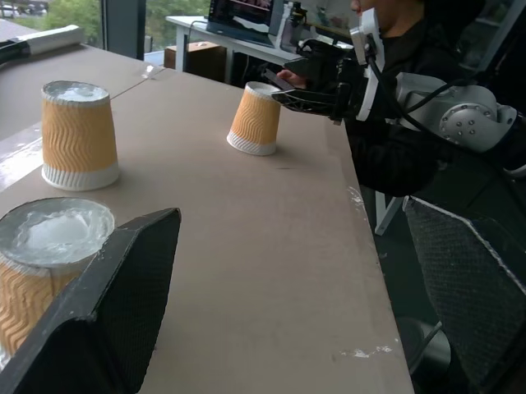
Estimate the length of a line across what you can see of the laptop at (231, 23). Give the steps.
Physical size: about 26.7 cm
Edge pixels: (208, 23), (269, 23)
Size in pixels = 269 - 208 = 61 px
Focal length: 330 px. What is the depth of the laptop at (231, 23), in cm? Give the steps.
Distance from the camera = focal length * physical size / size in pixels = 330 * 26.7 / 61 = 144.4 cm
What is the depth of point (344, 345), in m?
0.240
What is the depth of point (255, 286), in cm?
26.5
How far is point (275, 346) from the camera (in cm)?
22.6
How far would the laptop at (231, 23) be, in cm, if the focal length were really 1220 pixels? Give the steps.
Distance from the camera = focal length * physical size / size in pixels = 1220 * 26.7 / 61 = 534.0 cm
